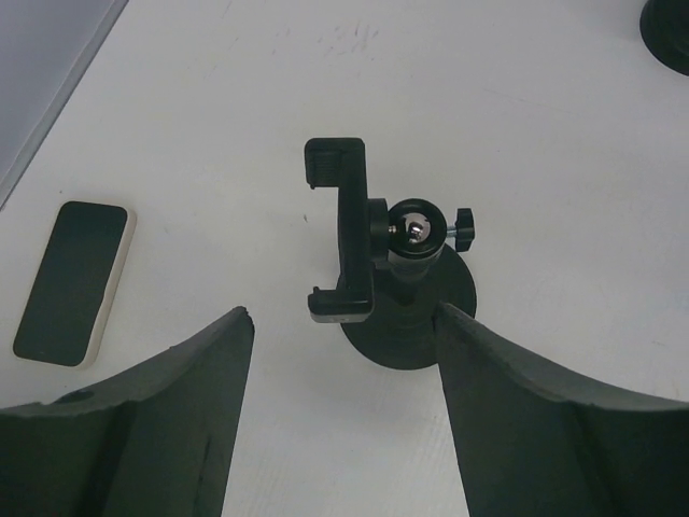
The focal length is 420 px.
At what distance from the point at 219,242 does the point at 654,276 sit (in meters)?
0.36

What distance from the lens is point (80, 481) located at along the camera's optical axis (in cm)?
5.8

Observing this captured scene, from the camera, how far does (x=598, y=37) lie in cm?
39.4

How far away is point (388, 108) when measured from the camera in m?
0.40

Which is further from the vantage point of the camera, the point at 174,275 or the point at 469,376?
the point at 174,275

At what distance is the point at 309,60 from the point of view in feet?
1.37

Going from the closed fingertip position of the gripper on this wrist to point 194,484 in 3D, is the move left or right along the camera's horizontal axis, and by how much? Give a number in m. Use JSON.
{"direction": "left", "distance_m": 0.033}

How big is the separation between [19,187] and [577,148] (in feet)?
1.74

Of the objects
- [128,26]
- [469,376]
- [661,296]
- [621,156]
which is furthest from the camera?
[128,26]

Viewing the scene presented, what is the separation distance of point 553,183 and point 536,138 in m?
0.04

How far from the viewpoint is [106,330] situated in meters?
0.36

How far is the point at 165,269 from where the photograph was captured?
0.37m

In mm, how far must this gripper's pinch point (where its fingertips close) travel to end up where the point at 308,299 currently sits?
23

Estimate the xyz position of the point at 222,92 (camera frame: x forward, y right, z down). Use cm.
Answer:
(41.8, -12.4, -17.2)

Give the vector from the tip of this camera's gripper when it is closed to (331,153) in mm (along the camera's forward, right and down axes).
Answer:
(31, -5, -65)

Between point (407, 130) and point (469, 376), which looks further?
point (407, 130)

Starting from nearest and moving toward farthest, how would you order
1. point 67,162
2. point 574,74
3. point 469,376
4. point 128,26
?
point 469,376 < point 574,74 < point 67,162 < point 128,26

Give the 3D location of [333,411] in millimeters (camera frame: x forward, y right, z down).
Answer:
(329, -10, 116)

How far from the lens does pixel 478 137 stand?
37.8 cm

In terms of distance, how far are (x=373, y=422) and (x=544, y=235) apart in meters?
0.21

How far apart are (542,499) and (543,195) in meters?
0.33

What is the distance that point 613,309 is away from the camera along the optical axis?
0.33 m

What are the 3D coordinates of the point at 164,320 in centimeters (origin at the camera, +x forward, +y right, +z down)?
(36.2, -15.7, 4.9)

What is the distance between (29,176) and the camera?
41.4 centimetres

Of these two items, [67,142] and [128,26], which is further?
[128,26]

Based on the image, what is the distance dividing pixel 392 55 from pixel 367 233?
308mm

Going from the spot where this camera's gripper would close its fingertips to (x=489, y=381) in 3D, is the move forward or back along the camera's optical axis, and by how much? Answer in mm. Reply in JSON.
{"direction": "back", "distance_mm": 57}
